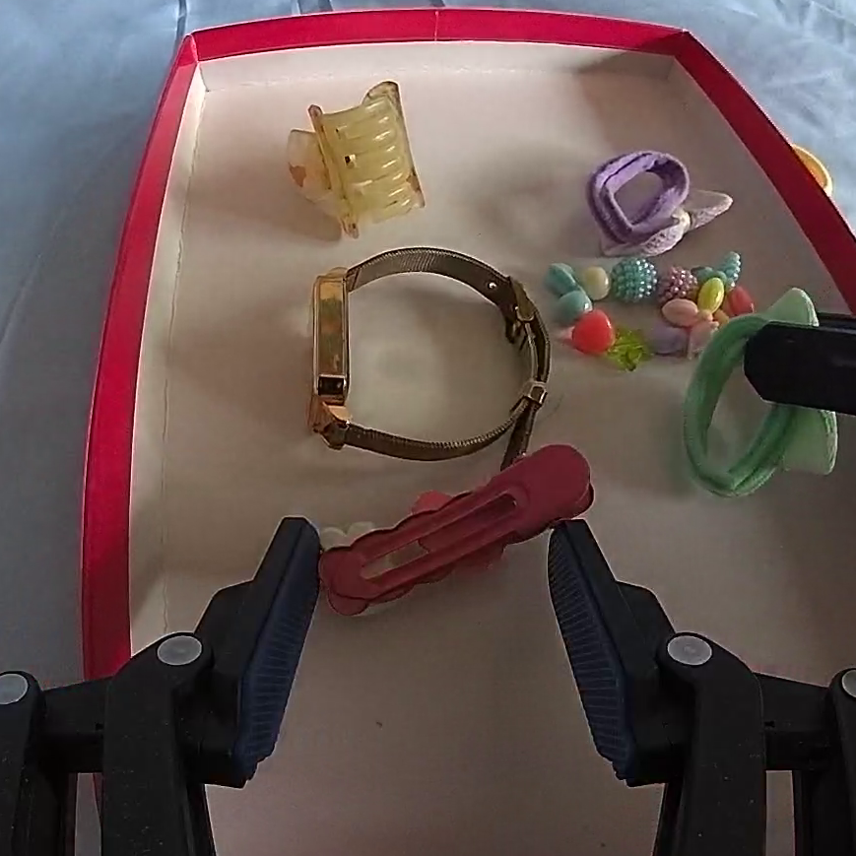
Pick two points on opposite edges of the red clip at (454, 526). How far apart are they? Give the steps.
Actual size ≈ 1.5 cm
Endpoints: (443, 499), (471, 567)
Size in pixels = √((471 − 443)² + (567 − 499)²) = 74 px
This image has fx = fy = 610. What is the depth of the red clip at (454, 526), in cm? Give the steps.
Distance = focal length × actual size / size in pixels = 610 × 1.5 / 74 = 12.4 cm
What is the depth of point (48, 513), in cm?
12.9
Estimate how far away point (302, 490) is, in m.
0.135
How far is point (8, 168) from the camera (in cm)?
20.2
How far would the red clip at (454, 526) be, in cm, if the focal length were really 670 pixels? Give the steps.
Distance = focal length × actual size / size in pixels = 670 × 1.5 / 74 = 13.6 cm
